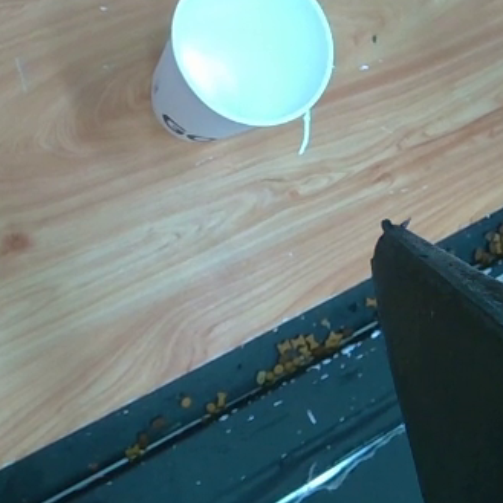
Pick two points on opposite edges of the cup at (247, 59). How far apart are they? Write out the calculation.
Actual size ≈ 8.5 cm
Endpoints: (170, 34), (325, 85)
Size in pixels = sqrt((325 - 170)^2 + (85 - 34)^2) = 163 px
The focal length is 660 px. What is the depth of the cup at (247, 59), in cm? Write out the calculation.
Distance = focal length * actual size / size in pixels = 660 * 8.5 / 163 = 34.4 cm
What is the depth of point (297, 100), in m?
0.341
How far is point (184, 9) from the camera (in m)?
0.334
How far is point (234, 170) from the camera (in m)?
0.443
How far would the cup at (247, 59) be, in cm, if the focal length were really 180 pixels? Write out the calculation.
Distance = focal length * actual size / size in pixels = 180 * 8.5 / 163 = 9.4 cm
